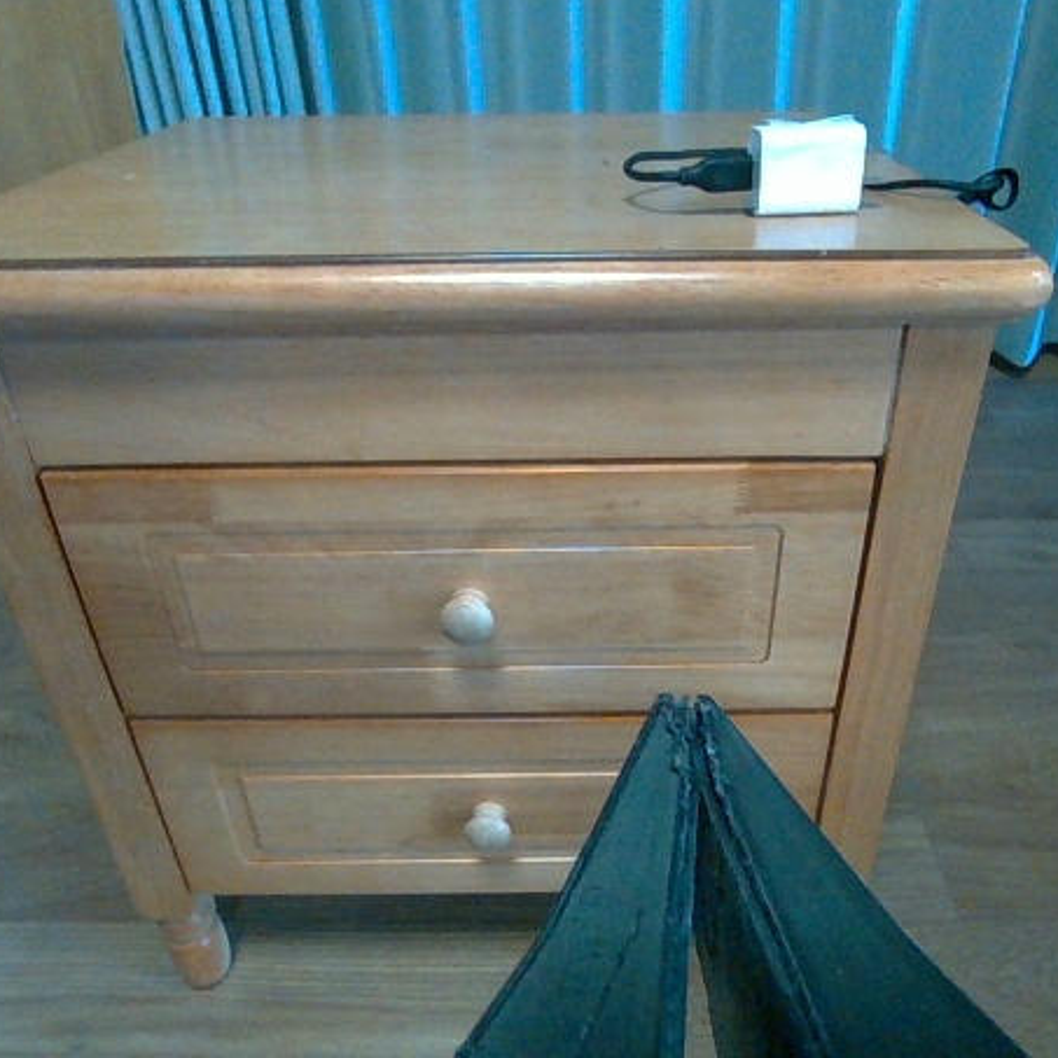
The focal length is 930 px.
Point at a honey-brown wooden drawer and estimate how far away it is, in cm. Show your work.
Location: (248, 592)
Opposite edges: (84, 594), (854, 585)
Span in the image = √((854 − 84)² + (594 − 585)²) = 770 px
Actual span ≈ 36.9 cm
Distance from the camera = focal length × actual span ÷ span in the image = 930 × 36.9 ÷ 770 = 44.6 cm
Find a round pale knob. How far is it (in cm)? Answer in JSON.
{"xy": [468, 620], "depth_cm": 43.0}
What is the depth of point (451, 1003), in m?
0.619
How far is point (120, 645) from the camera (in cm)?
46.0
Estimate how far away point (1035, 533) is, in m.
1.088
